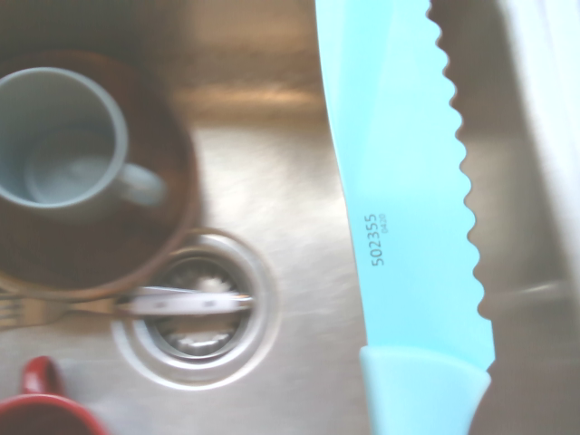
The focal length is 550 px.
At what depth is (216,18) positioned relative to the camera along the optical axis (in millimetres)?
411

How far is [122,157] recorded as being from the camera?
1.140 feet

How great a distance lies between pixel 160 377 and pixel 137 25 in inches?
10.22

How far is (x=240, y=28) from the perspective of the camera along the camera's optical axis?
42.3 cm

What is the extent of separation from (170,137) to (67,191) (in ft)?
0.279

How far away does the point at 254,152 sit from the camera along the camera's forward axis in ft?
1.500

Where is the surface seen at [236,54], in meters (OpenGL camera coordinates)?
(-0.044, 0.134, -0.448)

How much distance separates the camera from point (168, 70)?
455 mm

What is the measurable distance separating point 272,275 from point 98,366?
0.471 feet

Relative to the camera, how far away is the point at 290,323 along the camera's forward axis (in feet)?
1.396

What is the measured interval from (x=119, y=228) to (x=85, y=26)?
14.9 cm

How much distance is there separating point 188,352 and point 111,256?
92 millimetres

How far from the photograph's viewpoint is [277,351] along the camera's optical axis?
419mm

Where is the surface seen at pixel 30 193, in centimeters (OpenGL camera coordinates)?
(-18.6, 1.8, -39.8)

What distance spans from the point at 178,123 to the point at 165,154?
0.029 meters

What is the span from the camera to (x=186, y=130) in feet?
1.329

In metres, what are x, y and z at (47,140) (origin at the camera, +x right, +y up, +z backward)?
(-0.179, 0.058, -0.411)

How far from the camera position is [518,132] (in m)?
0.309
